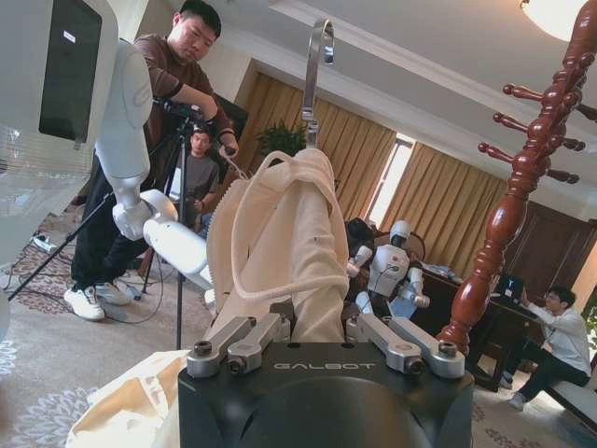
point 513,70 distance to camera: 10 ft
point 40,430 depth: 4 ft
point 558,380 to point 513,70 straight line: 9 ft
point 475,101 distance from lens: 12 ft
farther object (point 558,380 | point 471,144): Point 471,144
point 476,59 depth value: 10 ft
